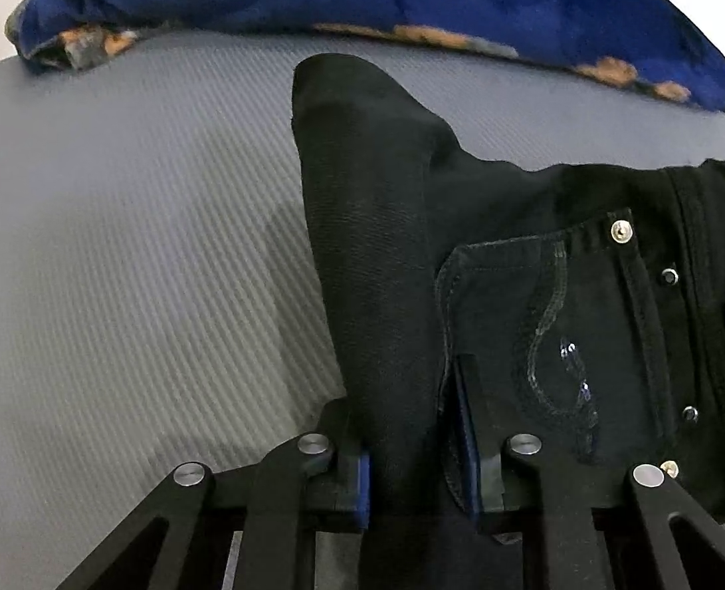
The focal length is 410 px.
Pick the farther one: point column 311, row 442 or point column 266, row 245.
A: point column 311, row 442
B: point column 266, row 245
B
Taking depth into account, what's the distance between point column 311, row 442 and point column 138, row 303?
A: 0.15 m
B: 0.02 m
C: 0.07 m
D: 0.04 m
A
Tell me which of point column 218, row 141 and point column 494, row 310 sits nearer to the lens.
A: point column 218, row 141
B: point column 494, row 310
B
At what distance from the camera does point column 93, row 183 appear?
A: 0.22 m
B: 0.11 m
A
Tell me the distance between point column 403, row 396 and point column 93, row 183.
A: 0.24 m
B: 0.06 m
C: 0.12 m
A
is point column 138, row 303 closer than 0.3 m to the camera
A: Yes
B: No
A
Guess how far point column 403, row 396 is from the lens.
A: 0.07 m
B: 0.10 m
B
